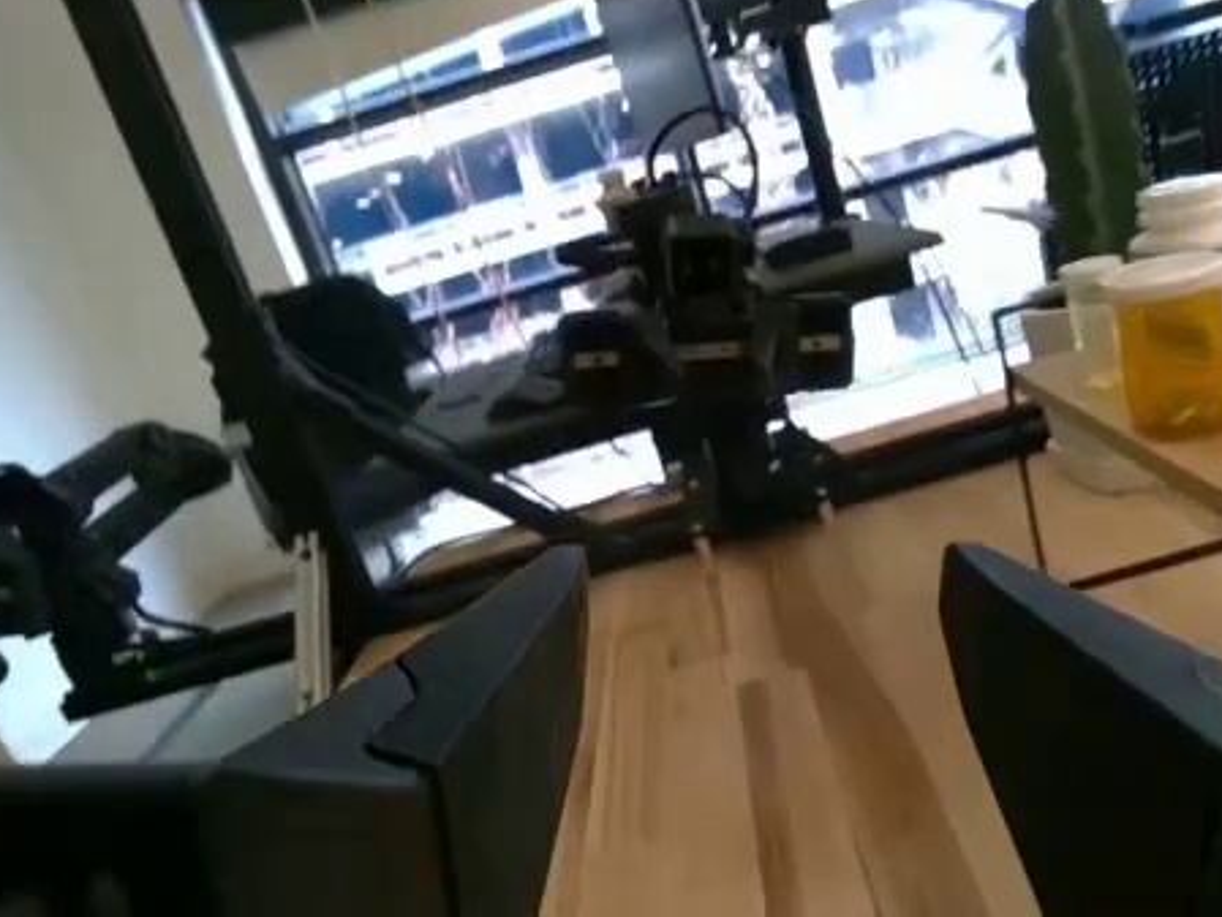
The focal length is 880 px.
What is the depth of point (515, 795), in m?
0.075
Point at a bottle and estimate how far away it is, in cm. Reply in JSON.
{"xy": [1187, 219], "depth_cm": 39.8}
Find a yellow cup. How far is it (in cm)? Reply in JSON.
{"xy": [1163, 289], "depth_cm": 33.1}
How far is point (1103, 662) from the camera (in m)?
0.073
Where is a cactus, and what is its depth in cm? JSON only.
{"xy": [1073, 47], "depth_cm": 59.1}
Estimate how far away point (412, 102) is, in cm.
355.4
